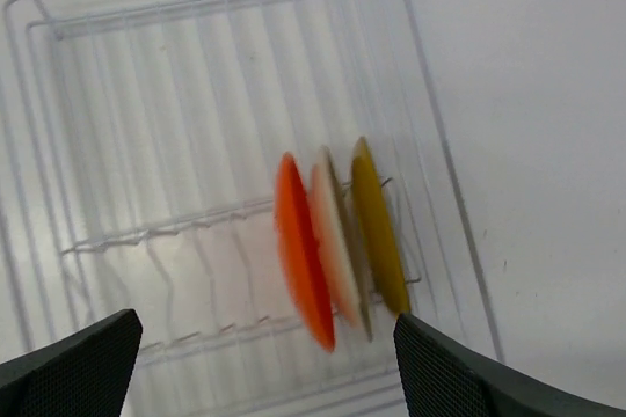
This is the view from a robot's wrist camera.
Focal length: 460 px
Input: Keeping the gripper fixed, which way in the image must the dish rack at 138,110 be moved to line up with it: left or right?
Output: right
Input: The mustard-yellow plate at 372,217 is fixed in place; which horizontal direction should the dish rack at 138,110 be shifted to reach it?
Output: right
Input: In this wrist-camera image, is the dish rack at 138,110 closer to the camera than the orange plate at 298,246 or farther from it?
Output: farther
